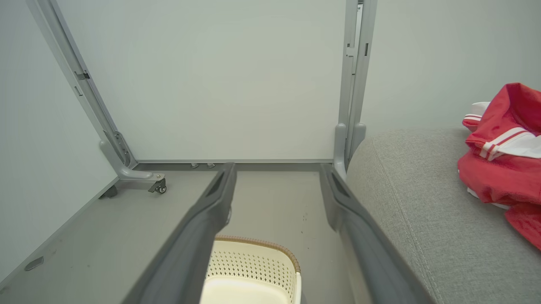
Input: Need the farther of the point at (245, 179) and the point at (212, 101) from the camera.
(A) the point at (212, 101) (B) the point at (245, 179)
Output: B
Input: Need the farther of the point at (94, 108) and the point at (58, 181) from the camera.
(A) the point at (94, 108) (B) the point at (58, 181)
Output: A
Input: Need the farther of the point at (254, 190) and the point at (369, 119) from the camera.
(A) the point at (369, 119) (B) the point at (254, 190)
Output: B
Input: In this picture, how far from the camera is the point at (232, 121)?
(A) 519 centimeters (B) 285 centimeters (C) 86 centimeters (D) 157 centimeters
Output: C
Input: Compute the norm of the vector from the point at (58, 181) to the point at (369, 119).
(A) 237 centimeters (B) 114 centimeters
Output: B
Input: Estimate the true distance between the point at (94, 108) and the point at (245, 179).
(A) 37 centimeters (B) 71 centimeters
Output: B
